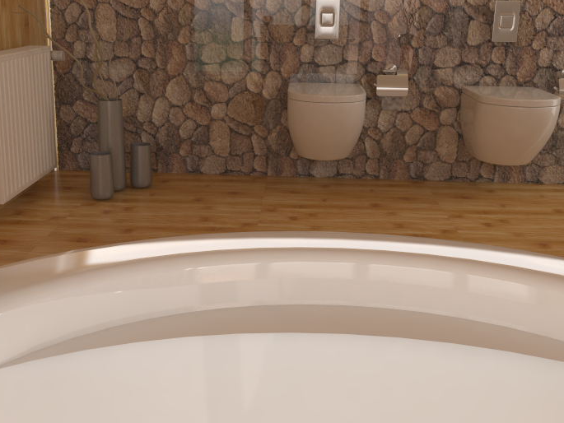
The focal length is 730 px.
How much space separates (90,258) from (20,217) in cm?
259

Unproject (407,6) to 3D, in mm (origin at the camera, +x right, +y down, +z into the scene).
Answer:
(625, -1024, 3658)

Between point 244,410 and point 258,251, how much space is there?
163 millimetres

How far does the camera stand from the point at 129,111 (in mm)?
3840

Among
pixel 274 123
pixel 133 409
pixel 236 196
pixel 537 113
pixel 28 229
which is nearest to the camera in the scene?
pixel 133 409

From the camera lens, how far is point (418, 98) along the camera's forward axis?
379cm

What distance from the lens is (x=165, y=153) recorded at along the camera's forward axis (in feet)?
12.8

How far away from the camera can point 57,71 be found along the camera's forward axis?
3787mm

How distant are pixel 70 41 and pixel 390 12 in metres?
1.66

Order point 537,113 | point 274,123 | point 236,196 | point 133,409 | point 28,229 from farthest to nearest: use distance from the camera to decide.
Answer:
point 274,123 → point 236,196 → point 537,113 → point 28,229 → point 133,409

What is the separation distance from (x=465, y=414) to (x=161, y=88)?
3282mm

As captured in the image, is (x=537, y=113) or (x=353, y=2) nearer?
(x=537, y=113)

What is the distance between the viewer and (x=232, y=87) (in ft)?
12.4

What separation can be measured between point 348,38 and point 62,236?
176 cm

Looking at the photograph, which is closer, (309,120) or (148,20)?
(309,120)

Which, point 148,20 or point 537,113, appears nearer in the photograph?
point 537,113

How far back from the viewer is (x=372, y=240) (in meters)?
0.78

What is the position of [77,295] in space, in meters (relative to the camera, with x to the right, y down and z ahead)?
(-0.19, 0.08, 0.66)

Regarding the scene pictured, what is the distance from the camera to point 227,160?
154 inches

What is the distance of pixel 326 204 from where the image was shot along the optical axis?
11.3 ft

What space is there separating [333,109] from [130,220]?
104cm

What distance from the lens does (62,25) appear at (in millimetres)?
3718

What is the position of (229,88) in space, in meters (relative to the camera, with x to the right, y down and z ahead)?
(-0.28, -0.64, 3.79)
